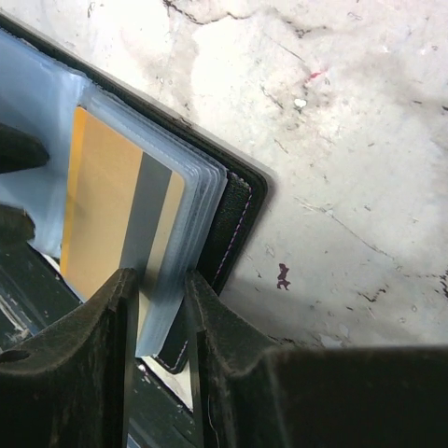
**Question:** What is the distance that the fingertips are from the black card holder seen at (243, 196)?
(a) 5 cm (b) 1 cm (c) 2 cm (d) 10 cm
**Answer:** a

